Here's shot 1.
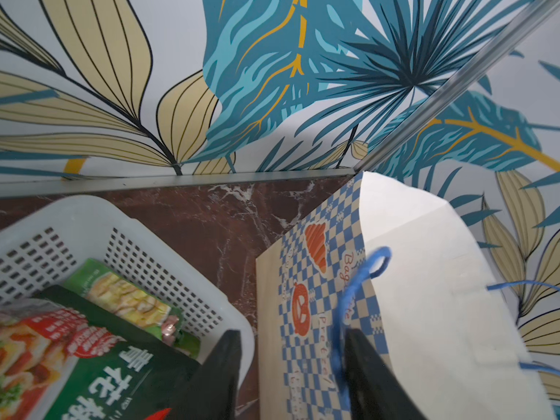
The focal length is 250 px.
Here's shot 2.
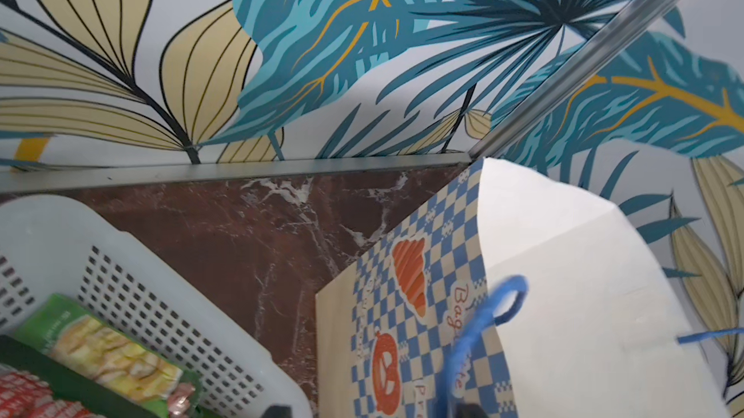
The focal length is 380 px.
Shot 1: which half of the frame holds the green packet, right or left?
Left
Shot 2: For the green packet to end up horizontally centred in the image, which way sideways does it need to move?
Right
